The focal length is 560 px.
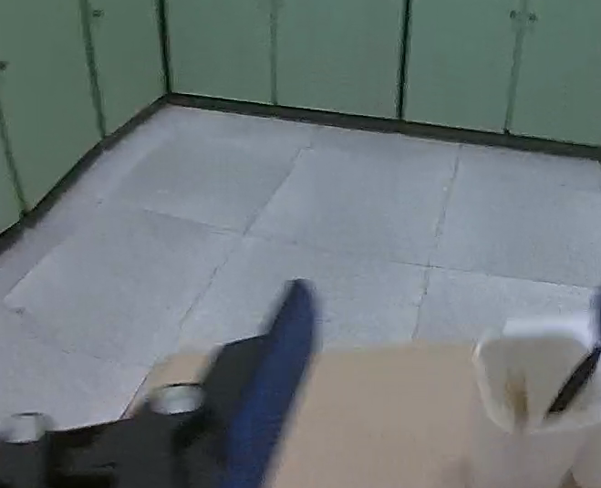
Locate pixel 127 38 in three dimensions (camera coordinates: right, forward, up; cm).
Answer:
(-63.2, 178.9, 66.4)

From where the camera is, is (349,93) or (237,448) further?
(349,93)

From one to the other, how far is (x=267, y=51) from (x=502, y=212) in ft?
3.232

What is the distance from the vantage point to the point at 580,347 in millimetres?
304

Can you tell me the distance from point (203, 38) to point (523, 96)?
116.1 centimetres

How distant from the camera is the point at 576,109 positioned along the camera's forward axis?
63.31 inches

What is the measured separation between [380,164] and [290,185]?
30.2cm

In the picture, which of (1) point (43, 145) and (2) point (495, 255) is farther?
(1) point (43, 145)

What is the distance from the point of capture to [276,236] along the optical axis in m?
1.467

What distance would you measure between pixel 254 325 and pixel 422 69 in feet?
3.356

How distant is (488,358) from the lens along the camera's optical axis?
31.3cm

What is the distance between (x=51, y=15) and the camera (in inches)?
55.31

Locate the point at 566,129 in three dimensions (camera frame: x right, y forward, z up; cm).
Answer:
(86.9, 166.0, 36.5)

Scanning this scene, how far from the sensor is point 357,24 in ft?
5.606

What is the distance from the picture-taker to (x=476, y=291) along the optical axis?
4.110 feet

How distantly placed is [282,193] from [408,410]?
1.245m

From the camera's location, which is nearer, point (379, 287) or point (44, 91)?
point (379, 287)

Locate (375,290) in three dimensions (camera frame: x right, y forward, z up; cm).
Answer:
(16.9, 128.3, -10.7)

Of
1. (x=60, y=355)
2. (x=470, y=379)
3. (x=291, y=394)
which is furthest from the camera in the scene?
(x=60, y=355)

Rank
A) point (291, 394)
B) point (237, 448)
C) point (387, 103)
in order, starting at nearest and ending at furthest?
point (237, 448) < point (291, 394) < point (387, 103)

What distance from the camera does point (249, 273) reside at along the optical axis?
1.358m

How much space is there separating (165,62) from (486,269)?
1.451m

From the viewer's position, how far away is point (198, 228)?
150.5 centimetres
